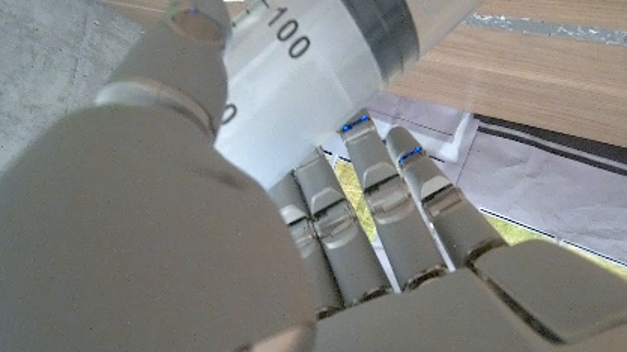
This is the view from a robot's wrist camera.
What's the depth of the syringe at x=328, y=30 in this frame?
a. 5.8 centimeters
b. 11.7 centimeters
b.
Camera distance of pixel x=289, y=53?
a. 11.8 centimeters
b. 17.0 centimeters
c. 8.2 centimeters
a.
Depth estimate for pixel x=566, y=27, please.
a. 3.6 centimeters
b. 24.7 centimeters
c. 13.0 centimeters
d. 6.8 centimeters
b.
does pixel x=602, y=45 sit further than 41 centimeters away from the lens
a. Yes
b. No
b.
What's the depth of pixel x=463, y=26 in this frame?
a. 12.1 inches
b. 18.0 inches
a.
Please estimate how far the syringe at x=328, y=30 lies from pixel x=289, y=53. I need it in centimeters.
1.4 centimeters.
